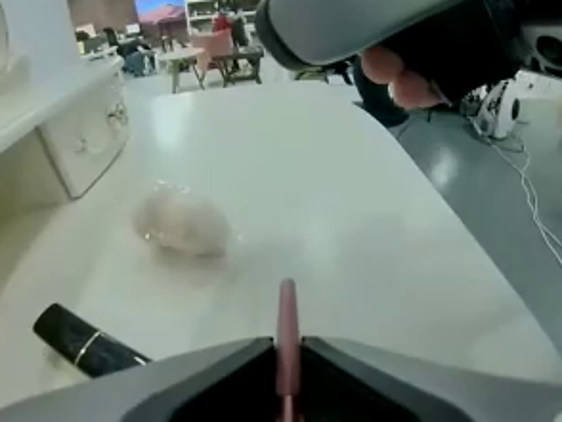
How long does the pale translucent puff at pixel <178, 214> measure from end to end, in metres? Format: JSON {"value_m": 0.055}
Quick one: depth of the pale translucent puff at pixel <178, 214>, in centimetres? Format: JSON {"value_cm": 15.3}
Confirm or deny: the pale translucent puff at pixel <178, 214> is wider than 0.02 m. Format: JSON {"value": true}
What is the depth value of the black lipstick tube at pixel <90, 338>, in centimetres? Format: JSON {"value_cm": 10.5}
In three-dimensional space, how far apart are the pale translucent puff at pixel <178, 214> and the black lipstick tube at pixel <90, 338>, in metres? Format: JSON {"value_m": 0.076}
